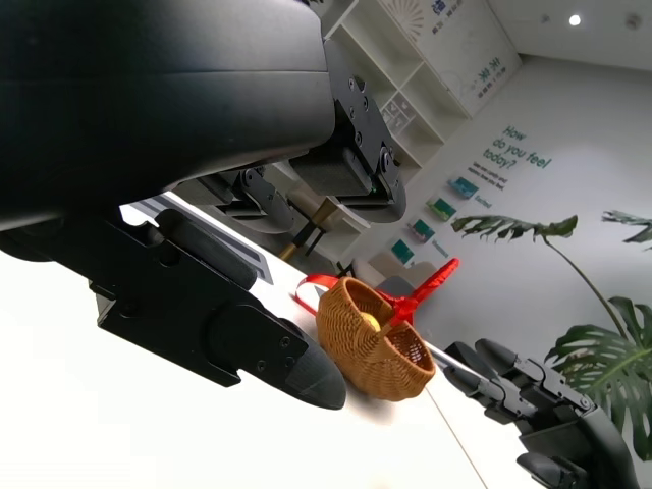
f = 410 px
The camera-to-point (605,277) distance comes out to 2.45 metres.
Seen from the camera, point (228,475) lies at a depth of 0.29 metres.
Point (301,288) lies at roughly 0.68 metres from the camera.
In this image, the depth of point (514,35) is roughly 3.52 metres.
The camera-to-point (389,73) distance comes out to 3.69 metres.
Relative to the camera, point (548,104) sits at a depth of 3.31 metres.
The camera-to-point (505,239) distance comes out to 3.02 metres.
